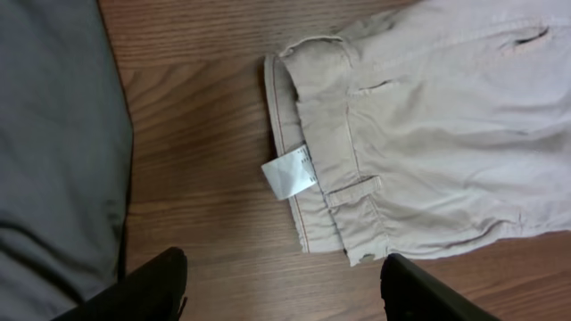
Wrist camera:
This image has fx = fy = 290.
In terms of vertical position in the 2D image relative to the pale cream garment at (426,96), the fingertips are further down.
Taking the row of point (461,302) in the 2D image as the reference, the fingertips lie above it.
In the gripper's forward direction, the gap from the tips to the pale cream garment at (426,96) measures 20.8 cm.
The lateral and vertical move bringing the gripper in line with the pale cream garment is 13.6 cm to the right and 0.5 cm up.
